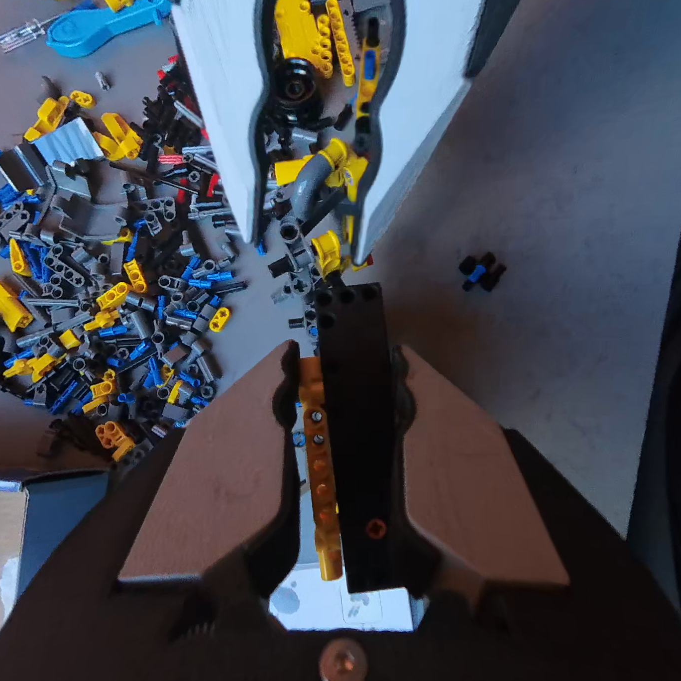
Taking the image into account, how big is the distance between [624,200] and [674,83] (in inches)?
3.14

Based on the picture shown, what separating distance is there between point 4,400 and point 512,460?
0.968ft

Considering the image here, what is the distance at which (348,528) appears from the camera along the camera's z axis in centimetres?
12.4

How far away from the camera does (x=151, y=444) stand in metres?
0.23

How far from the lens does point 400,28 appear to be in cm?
11.5

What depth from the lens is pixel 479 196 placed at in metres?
0.25

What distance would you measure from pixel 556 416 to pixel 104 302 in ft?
0.89

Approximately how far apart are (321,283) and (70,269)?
0.19 metres

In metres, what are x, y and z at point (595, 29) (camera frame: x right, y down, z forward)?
(0.157, -0.188, 0.268)

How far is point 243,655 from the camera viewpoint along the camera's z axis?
1.83 inches

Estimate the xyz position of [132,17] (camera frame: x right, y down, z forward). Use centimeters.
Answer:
(-13.4, -20.6, 28.9)

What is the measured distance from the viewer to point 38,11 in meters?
0.31

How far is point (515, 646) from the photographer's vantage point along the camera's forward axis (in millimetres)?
47

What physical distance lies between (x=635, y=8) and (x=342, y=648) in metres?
0.37

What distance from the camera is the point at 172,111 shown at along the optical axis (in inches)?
10.81

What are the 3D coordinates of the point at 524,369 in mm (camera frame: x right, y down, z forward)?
(105, 18, 226)

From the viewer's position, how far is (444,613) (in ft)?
0.17
